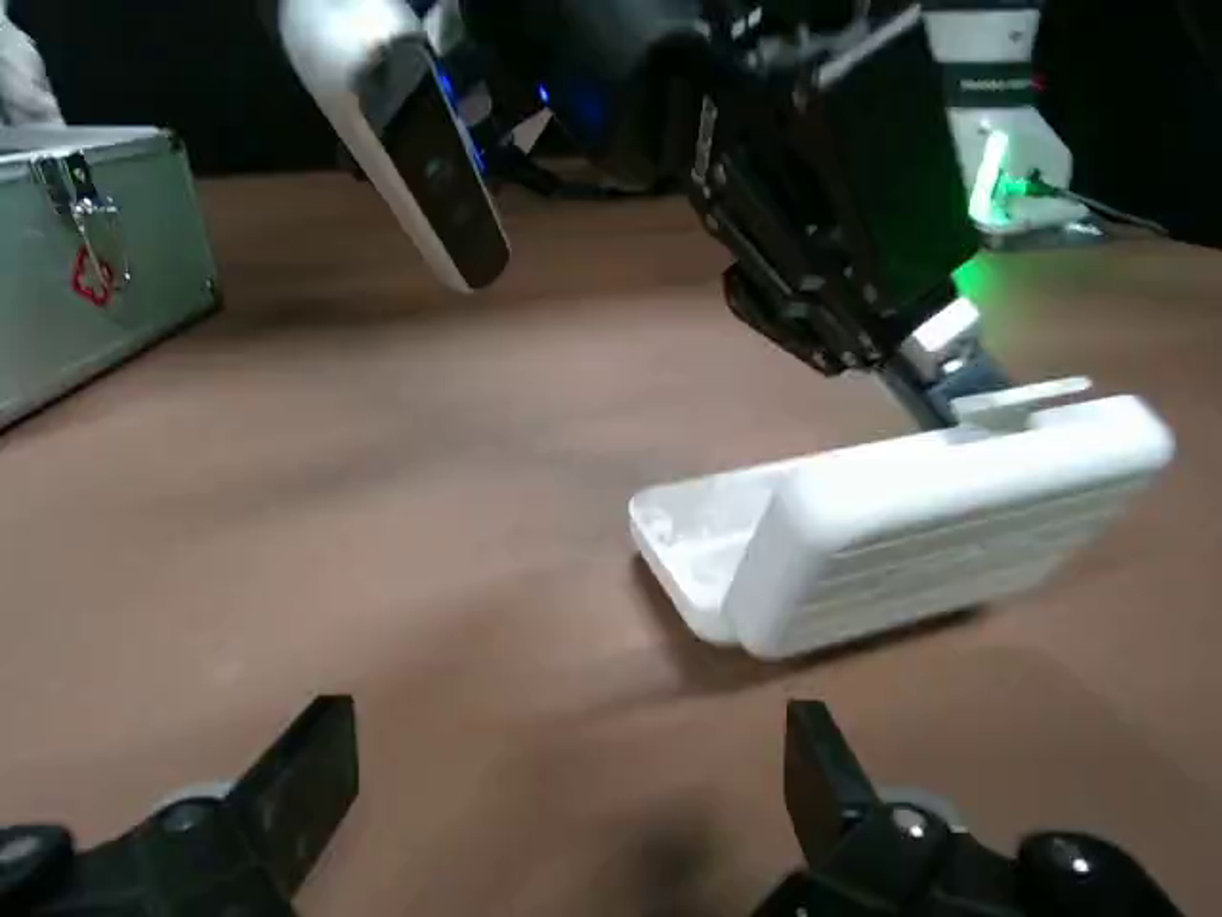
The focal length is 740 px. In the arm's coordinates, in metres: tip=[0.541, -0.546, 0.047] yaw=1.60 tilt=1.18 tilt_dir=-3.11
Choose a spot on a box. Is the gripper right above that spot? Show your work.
Box: pixel (107, 268)
Where the gripper would land: (585, 839)
Gap right in the image ≈ -0.286 m
Gap up in the image ≈ 0.308 m
Image right, in the arm's axes = (cos(yaw), sin(yaw)) = (cos(1.60), sin(1.60)) = (-0.029, 1.000)
Image up, in the arm's axes = (-sin(yaw), cos(yaw)) = (-1.000, -0.029)
Move = gap right * image right + gap up * image up = -0.286 * (-0.029, 1.000) + 0.308 * (-1.000, -0.029) = (-0.300, -0.295) m
New position = tip + move = (0.541, -0.546) + (-0.300, -0.295) = (0.241, -0.841) m
Distance to move = sqrt((-0.300)^2 + (-0.295)^2) = 0.421 m
Lined up (within 0.02 m)? 0.421 >= 0.02, so no
